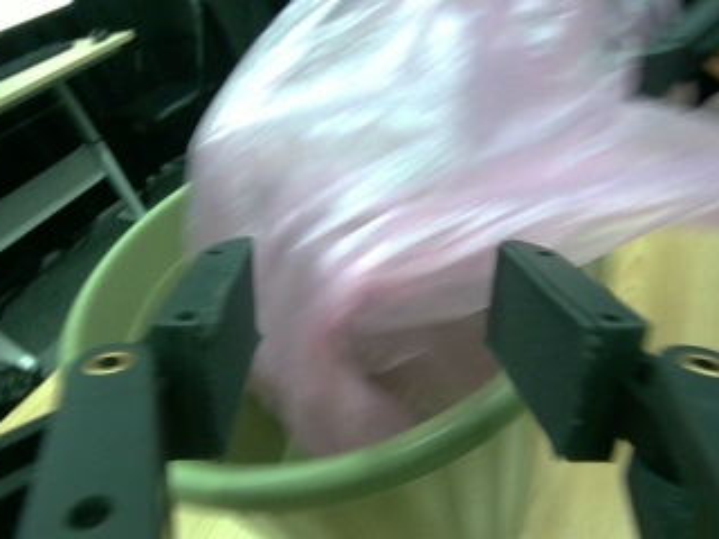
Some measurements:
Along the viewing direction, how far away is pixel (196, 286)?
Depth: 0.09 metres.
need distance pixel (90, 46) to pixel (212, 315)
I get 1.83 metres.
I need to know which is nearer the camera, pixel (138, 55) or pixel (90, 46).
That would be pixel (90, 46).
